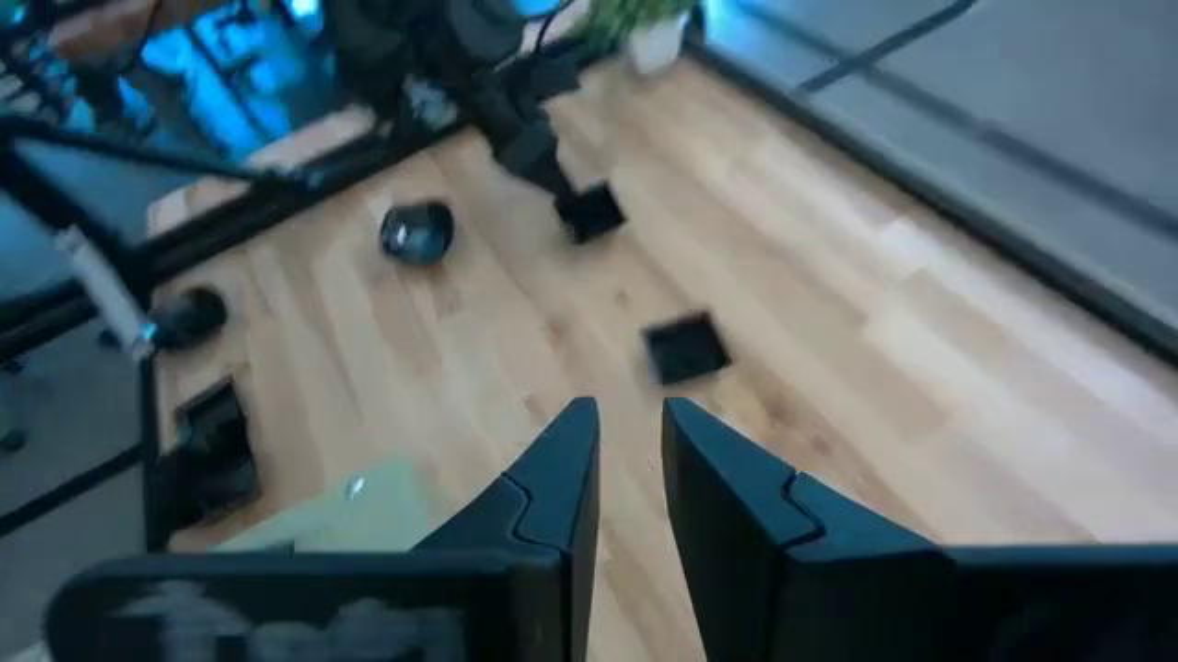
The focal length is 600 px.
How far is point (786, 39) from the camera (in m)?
2.23
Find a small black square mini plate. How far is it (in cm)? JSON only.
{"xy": [685, 346], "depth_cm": 50.7}
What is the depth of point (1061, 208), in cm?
154.9
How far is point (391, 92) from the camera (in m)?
0.71
